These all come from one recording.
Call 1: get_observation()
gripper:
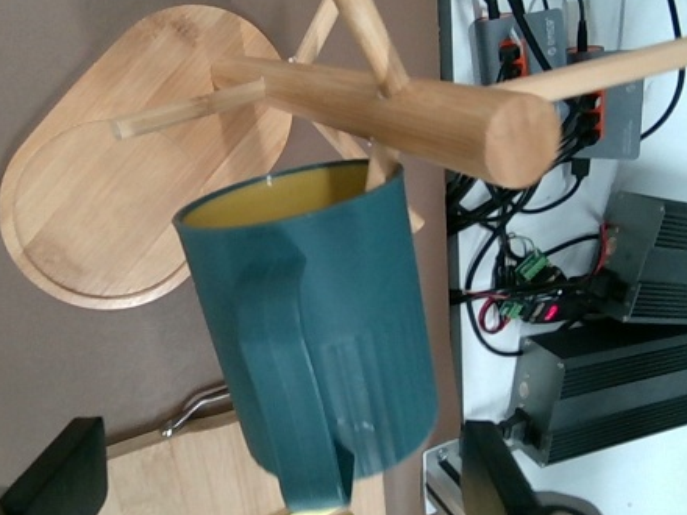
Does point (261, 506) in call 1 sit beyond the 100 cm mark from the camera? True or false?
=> false
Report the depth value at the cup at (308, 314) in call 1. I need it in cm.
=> 18.0 cm
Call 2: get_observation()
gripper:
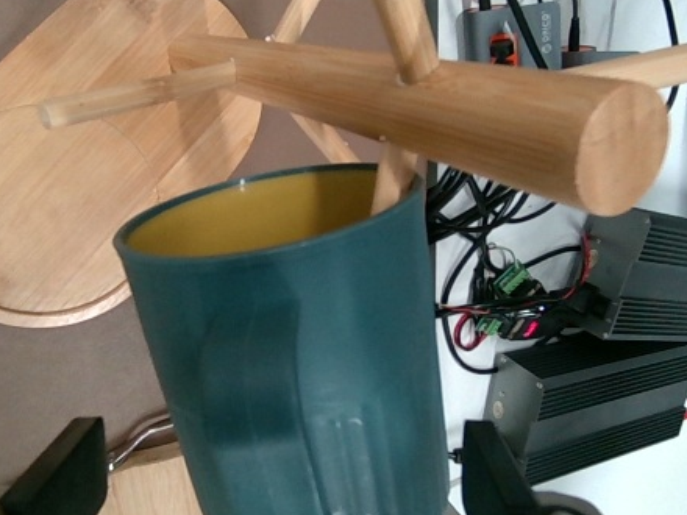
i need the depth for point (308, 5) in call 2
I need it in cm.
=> 22.7 cm
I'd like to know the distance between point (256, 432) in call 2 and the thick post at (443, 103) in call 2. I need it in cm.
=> 7.8 cm
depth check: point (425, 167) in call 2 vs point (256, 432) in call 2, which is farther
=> point (425, 167) in call 2
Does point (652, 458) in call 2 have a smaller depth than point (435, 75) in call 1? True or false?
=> false
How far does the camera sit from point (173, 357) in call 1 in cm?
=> 45.1 cm
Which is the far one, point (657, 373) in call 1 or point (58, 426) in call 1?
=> point (657, 373) in call 1
